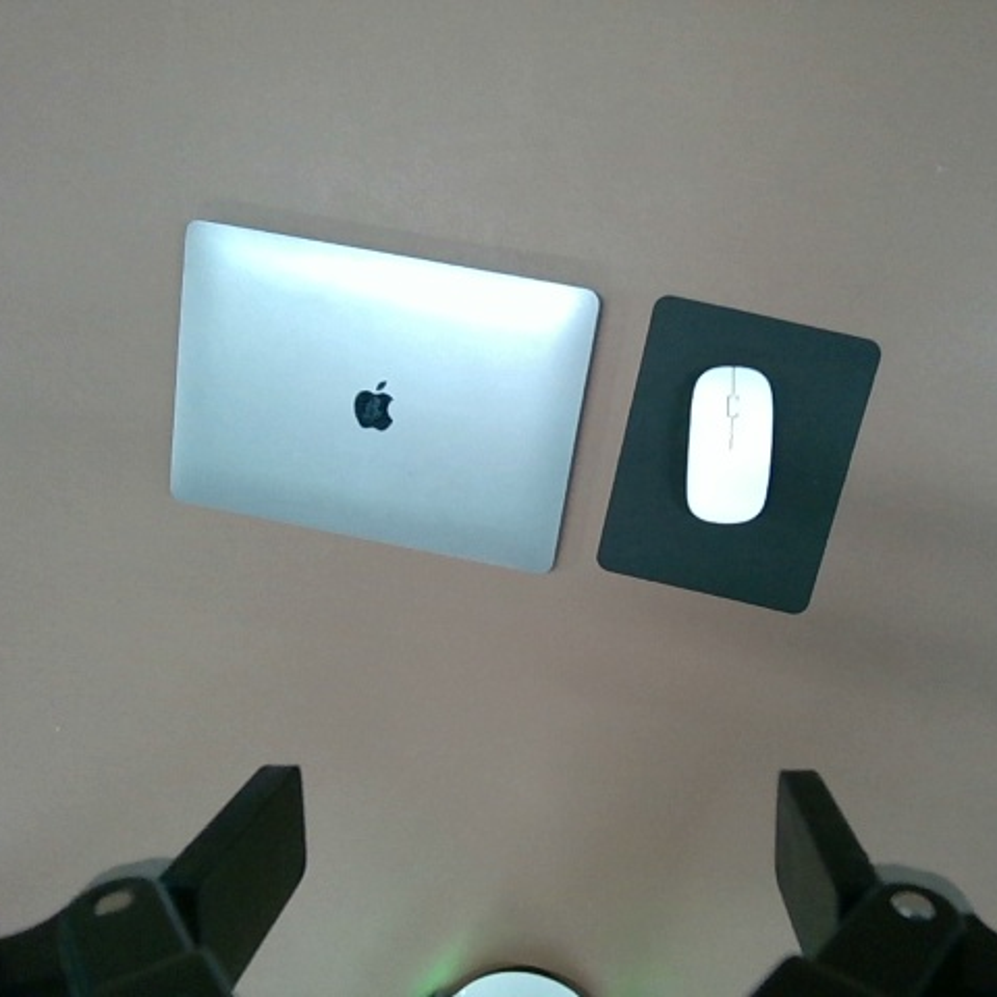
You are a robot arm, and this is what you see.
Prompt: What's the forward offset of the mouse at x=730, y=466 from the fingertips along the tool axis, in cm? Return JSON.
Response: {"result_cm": 41}

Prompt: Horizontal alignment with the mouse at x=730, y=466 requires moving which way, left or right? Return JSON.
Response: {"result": "right"}

